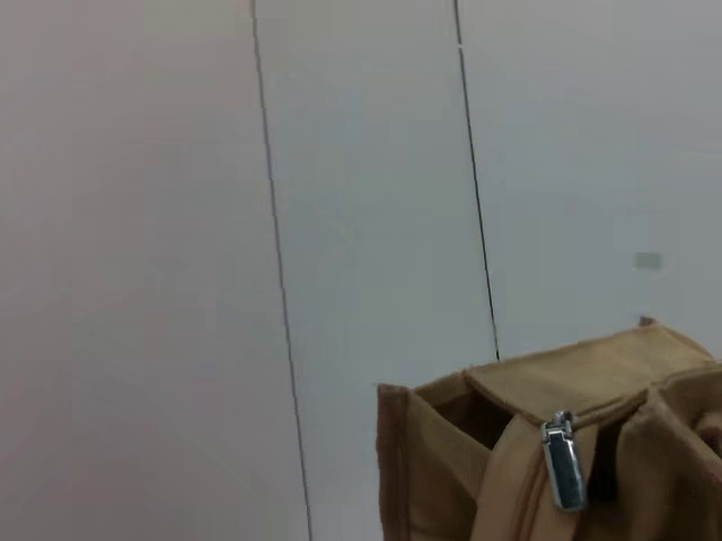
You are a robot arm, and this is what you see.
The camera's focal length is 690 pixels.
[INFO] point (402,195) camera range: 78 cm
[INFO] point (19,225) observed depth: 41 cm
[INFO] shallower of point (160,183) and point (315,307): point (160,183)
[INFO] less depth (point (482,34) vs point (156,511)): point (156,511)
[INFO] point (510,52) z distance from camera: 92 cm
[INFO] distance between point (402,195) and point (315,307): 22 cm
[INFO] range point (160,183) to point (156,511): 23 cm
